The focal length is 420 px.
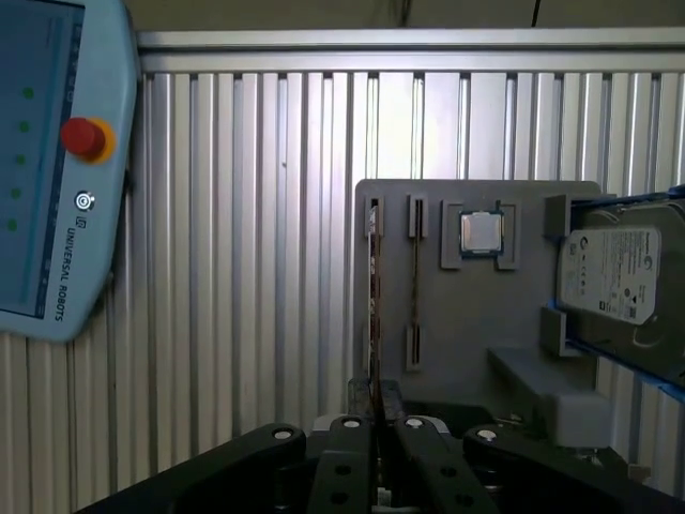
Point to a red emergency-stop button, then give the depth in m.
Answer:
[85,138], 0.320 m

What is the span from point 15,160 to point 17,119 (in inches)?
1.32

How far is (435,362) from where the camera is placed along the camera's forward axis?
0.366 metres

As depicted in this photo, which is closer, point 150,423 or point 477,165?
point 477,165

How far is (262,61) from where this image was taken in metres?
0.368

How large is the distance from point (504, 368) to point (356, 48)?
292 mm

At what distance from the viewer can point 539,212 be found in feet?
1.161

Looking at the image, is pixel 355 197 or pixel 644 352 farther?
pixel 355 197

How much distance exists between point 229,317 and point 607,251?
0.994 feet

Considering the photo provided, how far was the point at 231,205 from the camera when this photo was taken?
37.5cm

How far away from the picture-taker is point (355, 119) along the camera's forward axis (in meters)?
0.365

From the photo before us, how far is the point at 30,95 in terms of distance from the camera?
34.6 centimetres

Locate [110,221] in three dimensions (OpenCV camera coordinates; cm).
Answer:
(-19.1, -3.3, 34.5)

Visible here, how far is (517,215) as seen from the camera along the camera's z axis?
0.345 meters

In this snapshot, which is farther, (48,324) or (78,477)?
(78,477)

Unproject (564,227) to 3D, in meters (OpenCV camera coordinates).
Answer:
(0.168, -0.026, 0.319)

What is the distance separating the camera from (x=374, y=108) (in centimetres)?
36.4

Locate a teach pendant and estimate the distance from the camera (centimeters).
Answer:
[54, 172], 34.6 centimeters

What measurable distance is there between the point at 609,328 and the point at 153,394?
0.382m
